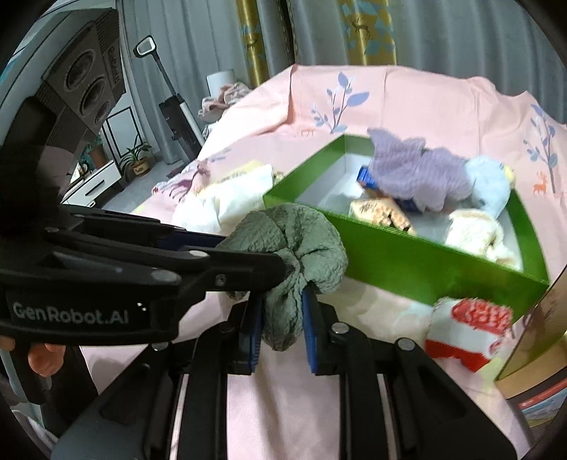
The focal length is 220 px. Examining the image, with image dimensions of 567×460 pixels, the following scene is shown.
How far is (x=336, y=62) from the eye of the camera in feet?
2.52

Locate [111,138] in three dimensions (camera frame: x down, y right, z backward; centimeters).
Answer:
(-94.4, -176.7, -153.1)

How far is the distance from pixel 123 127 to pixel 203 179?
2216mm

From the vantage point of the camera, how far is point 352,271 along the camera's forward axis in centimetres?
18.6

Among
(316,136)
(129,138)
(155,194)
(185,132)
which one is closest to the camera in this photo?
(155,194)

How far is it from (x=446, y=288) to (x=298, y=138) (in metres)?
0.45

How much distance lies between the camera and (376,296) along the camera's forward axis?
0.17m

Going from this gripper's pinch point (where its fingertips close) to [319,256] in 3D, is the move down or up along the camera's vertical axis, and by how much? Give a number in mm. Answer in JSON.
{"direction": "up", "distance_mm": 23}

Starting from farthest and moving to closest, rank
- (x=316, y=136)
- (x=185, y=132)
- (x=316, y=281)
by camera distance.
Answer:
(x=185, y=132), (x=316, y=136), (x=316, y=281)

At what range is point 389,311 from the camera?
15.9 centimetres

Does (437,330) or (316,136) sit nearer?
(437,330)

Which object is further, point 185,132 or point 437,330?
point 185,132

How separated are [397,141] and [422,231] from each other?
9.0 cm

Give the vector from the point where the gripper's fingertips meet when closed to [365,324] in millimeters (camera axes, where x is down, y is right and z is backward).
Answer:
(39, 64, -27)

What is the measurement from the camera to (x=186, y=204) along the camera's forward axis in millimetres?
216

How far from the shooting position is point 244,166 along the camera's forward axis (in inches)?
11.81

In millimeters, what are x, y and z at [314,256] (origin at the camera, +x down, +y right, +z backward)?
(14, 16, -116)

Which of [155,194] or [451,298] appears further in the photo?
[155,194]

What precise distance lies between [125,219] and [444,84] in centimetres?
63.5

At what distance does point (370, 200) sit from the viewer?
8.12 inches

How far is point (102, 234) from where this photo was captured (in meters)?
0.08

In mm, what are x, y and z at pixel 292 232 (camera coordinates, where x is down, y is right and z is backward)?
(0, 4, -121)

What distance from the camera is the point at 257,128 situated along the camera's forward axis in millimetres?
582

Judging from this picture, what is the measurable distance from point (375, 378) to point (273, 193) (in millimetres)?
177

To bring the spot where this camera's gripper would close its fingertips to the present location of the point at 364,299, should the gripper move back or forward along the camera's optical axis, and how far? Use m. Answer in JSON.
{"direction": "forward", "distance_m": 0.045}

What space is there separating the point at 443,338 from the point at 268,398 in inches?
5.16

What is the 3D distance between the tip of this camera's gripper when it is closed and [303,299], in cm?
2.9
